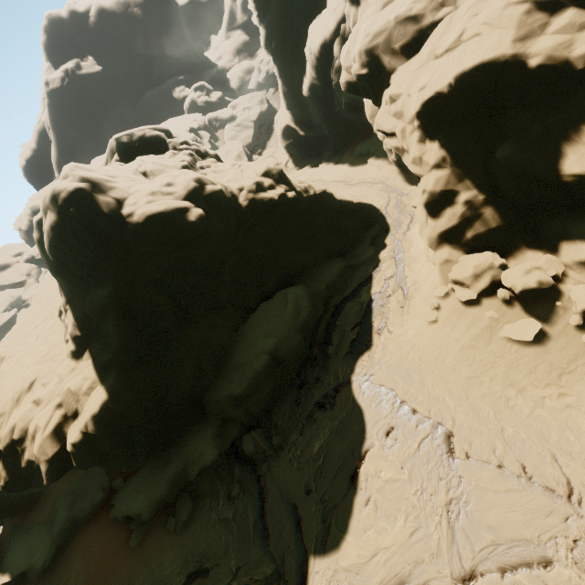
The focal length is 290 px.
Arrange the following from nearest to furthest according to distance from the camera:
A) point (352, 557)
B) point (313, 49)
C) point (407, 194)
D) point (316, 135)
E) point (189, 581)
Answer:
point (352, 557) → point (189, 581) → point (407, 194) → point (313, 49) → point (316, 135)

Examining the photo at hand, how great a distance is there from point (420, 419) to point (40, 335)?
60.3 feet

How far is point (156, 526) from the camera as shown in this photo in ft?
37.8

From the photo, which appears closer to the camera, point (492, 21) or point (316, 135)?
point (492, 21)

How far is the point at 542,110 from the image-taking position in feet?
29.8

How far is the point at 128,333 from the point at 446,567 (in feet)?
39.8

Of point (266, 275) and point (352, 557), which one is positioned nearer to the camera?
point (352, 557)

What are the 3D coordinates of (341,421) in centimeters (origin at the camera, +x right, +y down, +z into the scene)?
(180, 477, 1078)

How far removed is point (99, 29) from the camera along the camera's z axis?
227 feet

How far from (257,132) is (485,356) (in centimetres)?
5653

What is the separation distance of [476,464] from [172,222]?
1214 cm

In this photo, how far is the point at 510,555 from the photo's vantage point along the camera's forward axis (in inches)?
257

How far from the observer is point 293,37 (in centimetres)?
3058

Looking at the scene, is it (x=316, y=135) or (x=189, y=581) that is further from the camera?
(x=316, y=135)

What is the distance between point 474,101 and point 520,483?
11.5 meters

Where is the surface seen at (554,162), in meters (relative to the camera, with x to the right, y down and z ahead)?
(7.82, -3.89, 8.73)

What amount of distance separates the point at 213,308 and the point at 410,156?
1135 centimetres

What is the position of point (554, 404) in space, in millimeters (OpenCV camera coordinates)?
(7075, 3025, 7902)

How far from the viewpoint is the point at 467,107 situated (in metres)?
10.0

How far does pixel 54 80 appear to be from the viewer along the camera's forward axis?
64312mm

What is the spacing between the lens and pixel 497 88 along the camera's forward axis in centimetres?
945

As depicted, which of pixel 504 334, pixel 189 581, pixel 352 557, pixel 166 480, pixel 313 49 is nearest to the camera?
pixel 352 557

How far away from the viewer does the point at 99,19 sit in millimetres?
68938
